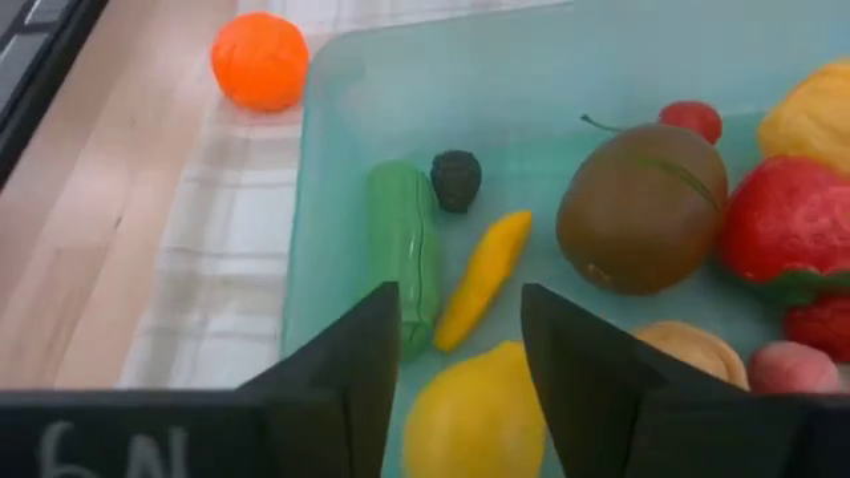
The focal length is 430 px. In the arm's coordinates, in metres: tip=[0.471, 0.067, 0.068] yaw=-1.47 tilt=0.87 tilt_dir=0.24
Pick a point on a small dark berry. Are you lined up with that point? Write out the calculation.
Small dark berry: pixel (456, 170)
Where the gripper would land, going straight down: (475, 352)
Offset right in the image ~ -0.004 m
Offset up in the image ~ 0.077 m
Image right, in the arm's axes = (cos(yaw), sin(yaw)) = (cos(-1.47), sin(-1.47)) = (0.101, -0.995)
Image up, in the arm's axes = (-sin(yaw), cos(yaw)) = (0.995, 0.101)
Move = offset right * image right + offset up * image up = -0.004 * (0.101, -0.995) + 0.077 * (0.995, 0.101) = (0.076, 0.012) m
New position = tip + move = (0.471, 0.067) + (0.076, 0.012) = (0.547, 0.079) m
Distance to move = sqrt(0.076**2 + 0.012**2) = 0.077 m
Lined up (within 0.02 m)? 0.077 >= 0.02, so no
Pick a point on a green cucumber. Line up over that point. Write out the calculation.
Green cucumber: pixel (400, 193)
Where the gripper would land, going straight down: (475, 352)
Offset right in the image ~ -0.028 m
Offset up in the image ~ 0.065 m
Image right, in the arm's axes = (cos(yaw), sin(yaw)) = (cos(-1.47), sin(-1.47)) = (0.101, -0.995)
Image up, in the arm's axes = (-sin(yaw), cos(yaw)) = (0.995, 0.101)
Move = offset right * image right + offset up * image up = -0.028 * (0.101, -0.995) + 0.065 * (0.995, 0.101) = (0.062, 0.034) m
New position = tip + move = (0.471, 0.067) + (0.062, 0.034) = (0.533, 0.101) m
Distance to move = sqrt(0.062**2 + 0.034**2) = 0.071 m
Lined up before the move (within 0.02 m)? 0.071 >= 0.02, so no
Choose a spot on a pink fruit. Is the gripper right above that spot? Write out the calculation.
Pink fruit: pixel (792, 369)
Where the gripper would land, going straight down: (475, 352)
Offset right in the image ~ 0.100 m
Offset up in the image ~ -0.008 m
Image right, in the arm's axes = (cos(yaw), sin(yaw)) = (cos(-1.47), sin(-1.47)) = (0.101, -0.995)
Image up, in the arm's axes = (-sin(yaw), cos(yaw)) = (0.995, 0.101)
Move = offset right * image right + offset up * image up = 0.100 * (0.101, -0.995) + (-0.008) * (0.995, 0.101) = (0.002, -0.100) m
New position = tip + move = (0.471, 0.067) + (0.002, -0.100) = (0.473, -0.033) m
Distance to move = sqrt(0.002**2 + (-0.100)**2) = 0.100 m
Lined up (within 0.02 m)? 0.100 >= 0.02, so no
